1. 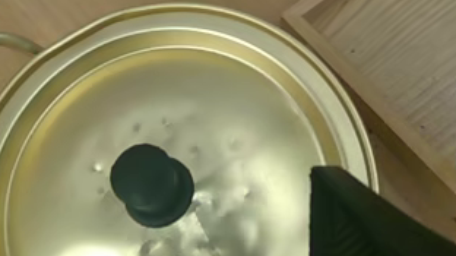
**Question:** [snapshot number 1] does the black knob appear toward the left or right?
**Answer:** Left.

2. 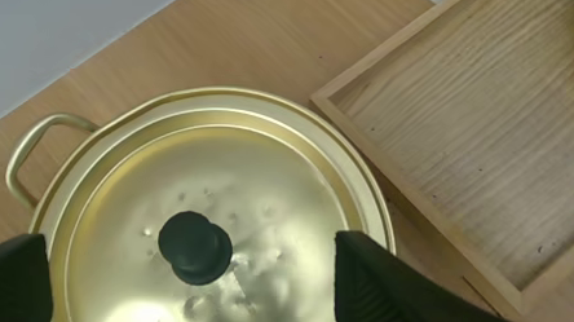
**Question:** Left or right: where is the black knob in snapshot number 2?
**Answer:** Left.

